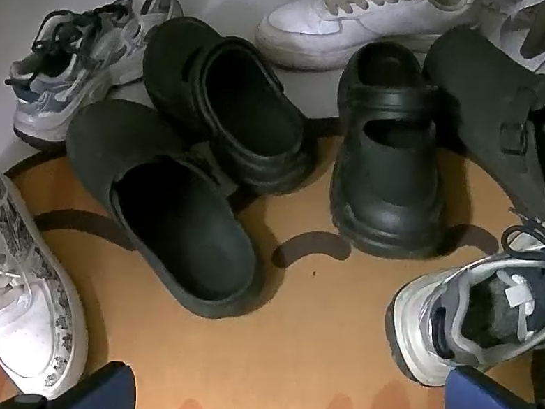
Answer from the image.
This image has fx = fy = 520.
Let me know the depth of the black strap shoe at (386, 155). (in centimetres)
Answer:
45.4 centimetres
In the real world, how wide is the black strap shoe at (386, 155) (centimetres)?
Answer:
9.5 centimetres
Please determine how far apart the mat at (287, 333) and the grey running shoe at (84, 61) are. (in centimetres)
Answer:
35.8 centimetres
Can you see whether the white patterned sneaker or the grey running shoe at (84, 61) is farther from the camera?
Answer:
The grey running shoe
